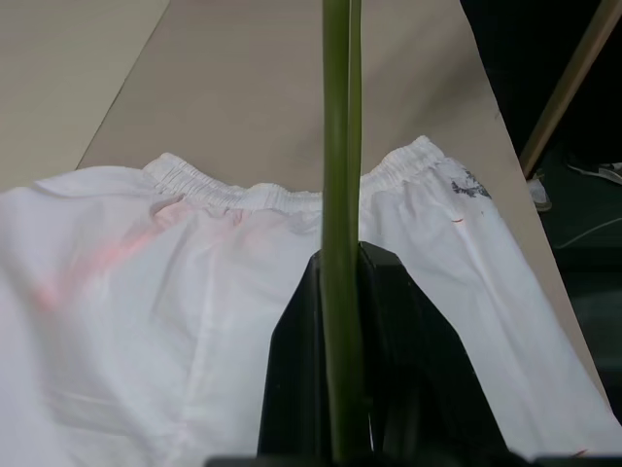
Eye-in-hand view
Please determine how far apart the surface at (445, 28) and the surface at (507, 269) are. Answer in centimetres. about 33.6 centimetres
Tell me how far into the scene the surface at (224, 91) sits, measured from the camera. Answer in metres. about 0.382 metres
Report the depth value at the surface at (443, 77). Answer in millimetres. about 384 millimetres
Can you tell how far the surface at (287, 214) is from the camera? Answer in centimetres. about 26.0 centimetres
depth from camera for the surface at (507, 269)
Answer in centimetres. about 22.8 centimetres
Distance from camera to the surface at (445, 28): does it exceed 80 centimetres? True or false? false
